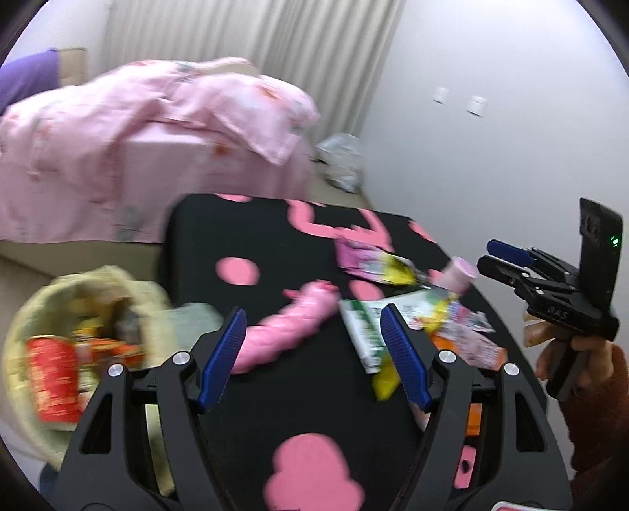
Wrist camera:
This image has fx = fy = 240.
Question: Does the camera see the point at (x=366, y=440) from a shorter distance than the point at (x=420, y=318)? Write 1 for yes and 0 for no.
Answer: 1

Question: Does the camera see the point at (x=112, y=212) from a shorter distance than the point at (x=218, y=315)? Write 1 for yes and 0 for no.
Answer: 0

Question: Does the camera see the point at (x=317, y=154) from a shorter distance than the point at (x=453, y=249)? Write 1 for yes and 0 for no.
Answer: 0

Question: From where this photo was taken, how far away is the point at (x=503, y=247) in centimetres? Number only.
Answer: 20.9

Question: Please give distance of the point at (x=366, y=440) from the point at (x=218, y=315). Report lengths in centimetres. Number only.
Answer: 17.4

